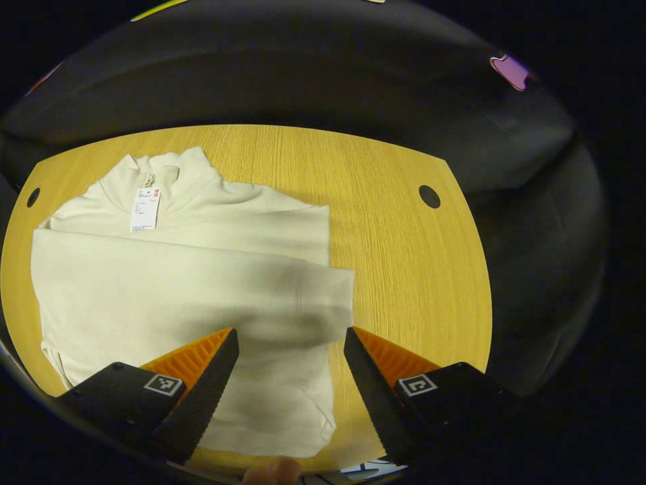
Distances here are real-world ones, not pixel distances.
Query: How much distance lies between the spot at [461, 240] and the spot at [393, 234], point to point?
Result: 0.160m
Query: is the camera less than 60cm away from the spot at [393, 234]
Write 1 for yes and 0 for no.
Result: 1
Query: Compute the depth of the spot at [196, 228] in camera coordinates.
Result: 0.218m
